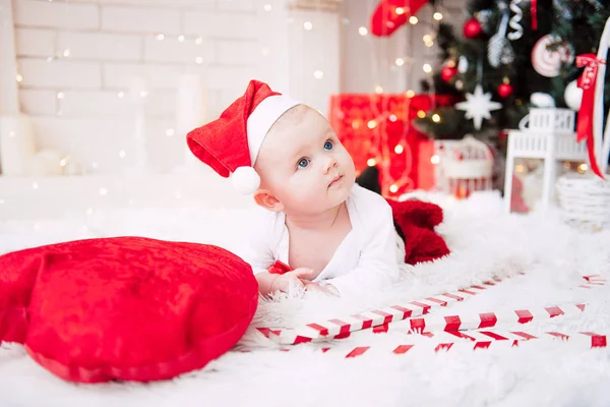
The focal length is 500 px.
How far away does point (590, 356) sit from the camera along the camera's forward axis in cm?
62

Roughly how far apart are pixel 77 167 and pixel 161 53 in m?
0.58

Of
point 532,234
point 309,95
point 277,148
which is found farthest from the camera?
point 309,95

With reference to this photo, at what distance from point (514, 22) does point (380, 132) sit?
64 centimetres

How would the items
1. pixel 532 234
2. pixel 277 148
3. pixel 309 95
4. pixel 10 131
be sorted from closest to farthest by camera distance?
pixel 277 148, pixel 532 234, pixel 10 131, pixel 309 95

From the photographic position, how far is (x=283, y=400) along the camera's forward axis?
1.77 ft

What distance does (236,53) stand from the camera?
218 cm

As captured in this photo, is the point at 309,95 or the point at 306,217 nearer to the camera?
the point at 306,217

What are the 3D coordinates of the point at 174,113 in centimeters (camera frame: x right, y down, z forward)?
(-56, -39, 215)

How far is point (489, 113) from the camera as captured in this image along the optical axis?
201cm

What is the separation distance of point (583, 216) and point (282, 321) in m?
1.10

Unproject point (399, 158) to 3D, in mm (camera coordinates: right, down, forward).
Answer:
(409, -197, 2186)

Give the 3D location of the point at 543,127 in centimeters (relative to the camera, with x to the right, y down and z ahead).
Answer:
(77, -24, 162)

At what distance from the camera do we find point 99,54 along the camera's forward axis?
2012 mm

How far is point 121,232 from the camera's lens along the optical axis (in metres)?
1.30

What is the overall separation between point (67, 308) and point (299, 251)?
46cm

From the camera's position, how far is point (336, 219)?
0.95m

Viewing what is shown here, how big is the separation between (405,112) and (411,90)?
13.5 inches

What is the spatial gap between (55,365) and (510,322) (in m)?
0.62

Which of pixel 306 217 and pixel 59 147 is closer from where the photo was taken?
pixel 306 217

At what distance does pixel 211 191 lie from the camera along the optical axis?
6.30ft

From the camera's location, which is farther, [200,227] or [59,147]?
[59,147]

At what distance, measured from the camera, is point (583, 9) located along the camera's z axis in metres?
1.56
